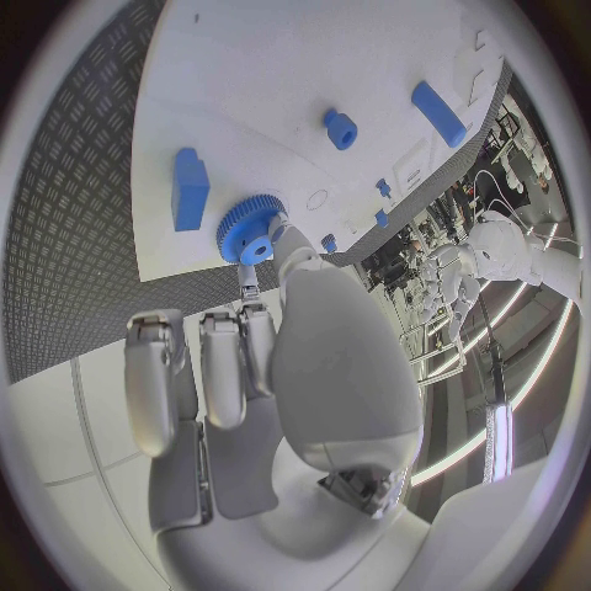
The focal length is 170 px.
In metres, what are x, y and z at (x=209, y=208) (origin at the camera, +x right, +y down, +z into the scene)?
(-0.053, -0.046, 0.099)

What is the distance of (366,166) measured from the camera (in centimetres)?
14.0

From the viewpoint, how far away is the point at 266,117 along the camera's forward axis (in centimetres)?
6.7

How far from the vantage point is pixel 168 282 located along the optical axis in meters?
0.149

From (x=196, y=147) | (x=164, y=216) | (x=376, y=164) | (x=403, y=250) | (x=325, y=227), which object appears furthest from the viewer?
(x=403, y=250)

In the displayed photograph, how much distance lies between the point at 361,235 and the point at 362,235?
0.010 m

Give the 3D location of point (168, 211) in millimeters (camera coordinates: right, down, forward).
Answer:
(-76, -42, 83)

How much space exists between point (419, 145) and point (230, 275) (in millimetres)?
279

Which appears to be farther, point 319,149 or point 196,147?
point 319,149

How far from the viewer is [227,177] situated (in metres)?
0.087

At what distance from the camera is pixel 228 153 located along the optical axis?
0.244 feet

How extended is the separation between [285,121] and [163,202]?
0.261ft

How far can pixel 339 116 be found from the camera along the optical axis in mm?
63

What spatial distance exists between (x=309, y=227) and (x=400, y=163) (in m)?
0.138

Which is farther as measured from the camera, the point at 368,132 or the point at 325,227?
the point at 325,227

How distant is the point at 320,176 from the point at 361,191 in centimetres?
8.7

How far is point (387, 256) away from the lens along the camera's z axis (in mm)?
1776

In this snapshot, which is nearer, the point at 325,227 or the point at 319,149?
the point at 319,149

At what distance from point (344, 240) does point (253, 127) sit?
11.26 inches

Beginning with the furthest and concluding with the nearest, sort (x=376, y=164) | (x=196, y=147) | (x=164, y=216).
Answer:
(x=376, y=164)
(x=164, y=216)
(x=196, y=147)

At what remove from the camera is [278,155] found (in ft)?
0.301

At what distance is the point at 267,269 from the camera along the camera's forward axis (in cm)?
24.4

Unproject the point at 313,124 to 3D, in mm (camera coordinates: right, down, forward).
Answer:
(14, -83, 81)
